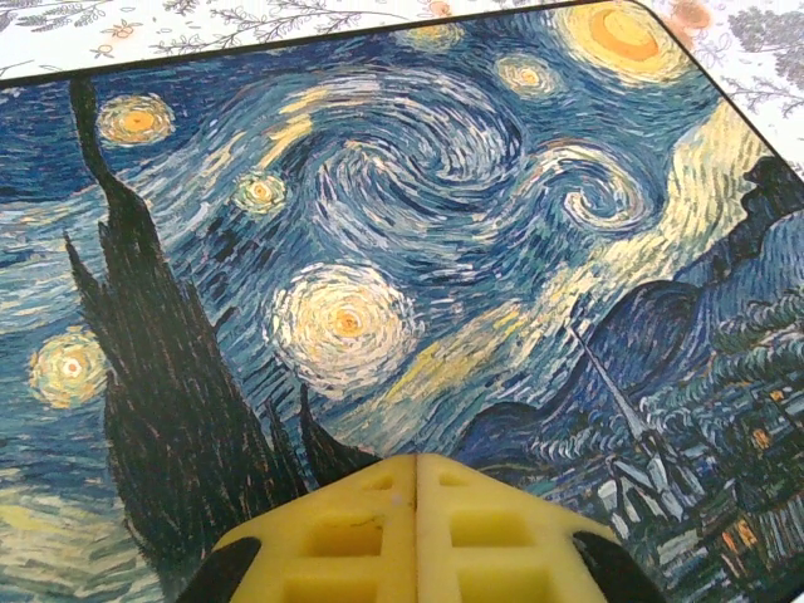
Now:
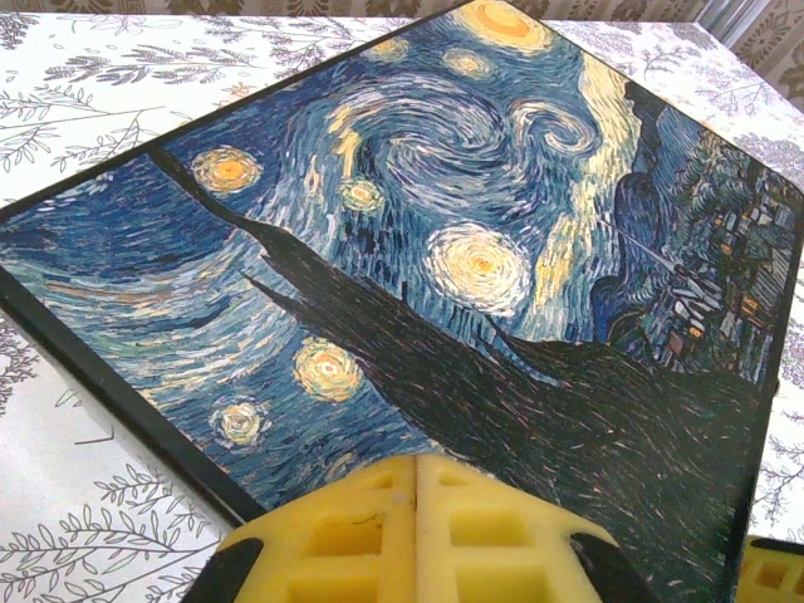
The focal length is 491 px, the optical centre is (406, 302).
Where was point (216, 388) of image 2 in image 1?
out of view
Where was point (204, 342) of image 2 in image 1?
out of view
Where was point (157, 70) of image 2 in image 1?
[23, 15]
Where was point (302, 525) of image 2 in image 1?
on the gripper
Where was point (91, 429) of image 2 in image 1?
out of view
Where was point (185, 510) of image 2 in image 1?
hidden
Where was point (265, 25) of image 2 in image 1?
out of view
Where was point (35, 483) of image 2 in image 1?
out of view
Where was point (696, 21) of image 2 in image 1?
out of view
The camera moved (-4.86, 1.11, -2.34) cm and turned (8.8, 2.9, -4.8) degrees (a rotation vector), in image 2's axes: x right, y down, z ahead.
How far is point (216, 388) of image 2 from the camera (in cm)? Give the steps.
In image 1: out of view, so can't triangulate
Estimated depth ≈ 10.3 cm
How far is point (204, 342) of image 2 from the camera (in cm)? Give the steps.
In image 1: out of view, so can't triangulate
Estimated depth ≈ 10.8 cm
